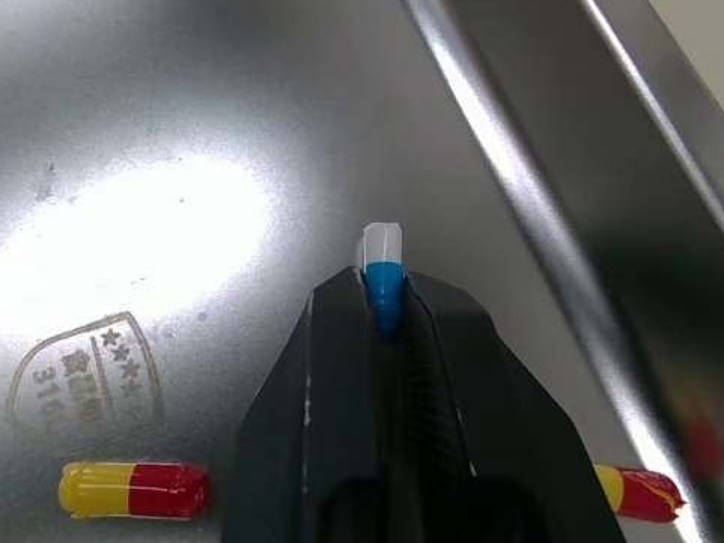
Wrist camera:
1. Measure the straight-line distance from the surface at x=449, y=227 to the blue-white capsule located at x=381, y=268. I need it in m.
Roughly 0.026 m in a straight line.
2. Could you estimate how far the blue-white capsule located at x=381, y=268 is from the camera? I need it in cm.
About 10.2 cm.
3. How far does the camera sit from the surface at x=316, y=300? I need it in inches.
I'd estimate 3.2 in.
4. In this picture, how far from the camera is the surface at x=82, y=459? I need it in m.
Its depth is about 0.099 m.
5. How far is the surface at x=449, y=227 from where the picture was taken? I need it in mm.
The surface at x=449, y=227 sits about 122 mm away.
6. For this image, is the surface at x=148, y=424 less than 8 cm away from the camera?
No.
